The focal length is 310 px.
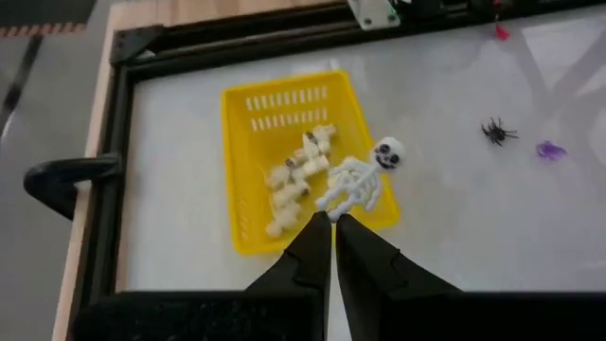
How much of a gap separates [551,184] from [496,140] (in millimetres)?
61

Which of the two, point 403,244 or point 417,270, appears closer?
point 417,270

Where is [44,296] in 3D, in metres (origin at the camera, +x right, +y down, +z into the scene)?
(-0.903, 0.423, 1.053)

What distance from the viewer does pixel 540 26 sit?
398mm

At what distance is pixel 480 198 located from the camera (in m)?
0.273

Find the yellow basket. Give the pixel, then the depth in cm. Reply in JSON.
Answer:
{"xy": [285, 114], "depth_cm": 30.1}

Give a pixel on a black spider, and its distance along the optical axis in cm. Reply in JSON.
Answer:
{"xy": [494, 131], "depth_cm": 30.9}

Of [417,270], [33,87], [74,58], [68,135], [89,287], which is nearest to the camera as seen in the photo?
[417,270]

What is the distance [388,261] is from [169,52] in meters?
0.386

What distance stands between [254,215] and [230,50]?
215 millimetres

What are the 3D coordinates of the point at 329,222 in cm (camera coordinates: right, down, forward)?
(0.7, 1.5, 9.8)

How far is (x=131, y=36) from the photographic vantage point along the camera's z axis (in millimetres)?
374

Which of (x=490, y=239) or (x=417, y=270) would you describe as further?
(x=490, y=239)

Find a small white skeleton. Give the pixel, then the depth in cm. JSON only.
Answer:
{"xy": [359, 183], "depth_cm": 10.8}

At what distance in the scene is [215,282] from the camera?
242 mm

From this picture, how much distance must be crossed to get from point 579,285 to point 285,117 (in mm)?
279

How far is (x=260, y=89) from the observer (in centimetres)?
27.5

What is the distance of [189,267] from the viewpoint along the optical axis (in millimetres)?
249

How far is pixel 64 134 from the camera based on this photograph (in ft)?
4.740

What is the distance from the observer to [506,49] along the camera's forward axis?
1.228 feet
